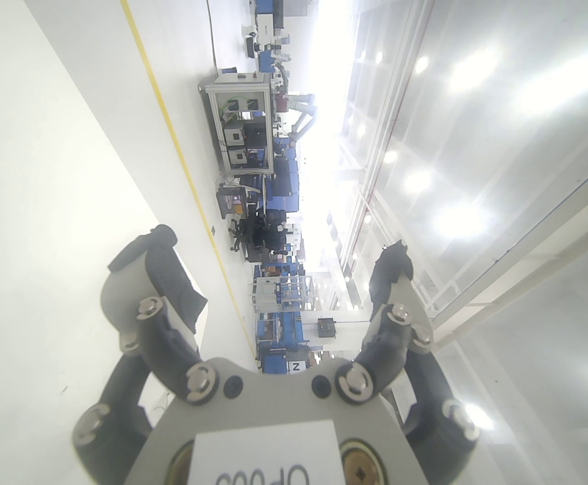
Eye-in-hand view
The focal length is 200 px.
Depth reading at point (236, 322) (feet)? 13.3
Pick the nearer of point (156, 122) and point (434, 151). point (156, 122)
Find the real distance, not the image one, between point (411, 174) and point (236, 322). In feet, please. 15.7
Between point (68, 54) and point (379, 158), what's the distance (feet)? 17.8
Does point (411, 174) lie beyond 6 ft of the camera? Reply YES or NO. YES
